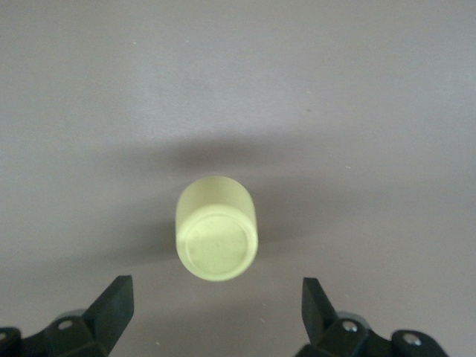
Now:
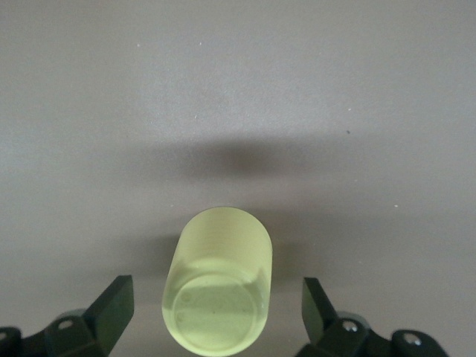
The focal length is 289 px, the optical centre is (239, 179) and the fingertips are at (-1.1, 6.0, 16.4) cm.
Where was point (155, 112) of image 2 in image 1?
[151, 100]
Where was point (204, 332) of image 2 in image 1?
[212, 259]
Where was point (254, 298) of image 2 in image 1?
[247, 230]
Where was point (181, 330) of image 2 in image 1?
[194, 261]
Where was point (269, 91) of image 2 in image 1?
[245, 79]
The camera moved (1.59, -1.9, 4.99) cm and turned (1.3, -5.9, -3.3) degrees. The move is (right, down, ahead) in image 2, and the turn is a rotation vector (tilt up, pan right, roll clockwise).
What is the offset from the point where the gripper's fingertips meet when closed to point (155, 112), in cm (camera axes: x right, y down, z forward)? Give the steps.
Same point in image 1: (151, 100)
Lens distortion: small
Corrected for the turn = (151, 100) rotated by (-1.3, 5.9, 3.3) degrees = (187, 105)
Parallax in x = 187 - 155 = 32 px
Pixels from centre = 187 - 239 = -52 px
Depth = (focal length · move right - pixels from centre · move ahead) / parallax = (289 · 1.59 - (-52) · 4.99) / 32 = (459.51 - (-259.48)) / 32 = 718.99 / 32 = 22.5 cm
Right of the camera = (x - centre x) · depth / focal length = (155 - 239) · 22.5 / 289 = -6.5 cm
Down from the camera = (y - centre y) · depth / focal length = (112 - 179) · 22.5 / 289 = -5.2 cm
From the fingertips = (right, down, depth) - fingertips = (-6.5, -5.2, 22.5) - (-1.1, 6.0, 16.4) = (-5.4, -11.2, 6.1) cm
Is that point where the fingertips would close? no
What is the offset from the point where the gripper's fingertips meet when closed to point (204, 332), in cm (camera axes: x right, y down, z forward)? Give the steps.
Same point in image 1: (212, 259)
Lens distortion: small
Corrected for the turn = (212, 259) rotated by (-1.3, 5.9, 3.3) degrees = (237, 265)
Parallax in y = 265 - 332 = -67 px
Pixels from centre = 265 - 179 = 86 px
Depth = (focal length · move down - pixels from centre · move ahead) / parallax = (289 · (-1.9) - 86 · 4.99) / (-67) = (-549.1 - 429.14) / (-67) = -978.24 / (-67) = 14.6 cm
Right of the camera = (x - centre x) · depth / focal length = (204 - 239) · 14.6 / 289 = -1.8 cm
Down from the camera = (y - centre y) · depth / focal length = (332 - 179) · 14.6 / 289 = 7.7 cm
From the fingertips = (right, down, depth) - fingertips = (-1.8, 7.7, 14.6) - (-1.1, 6.0, 16.4) = (-0.7, 1.7, -1.8) cm
Is that point where the fingertips would close? maybe
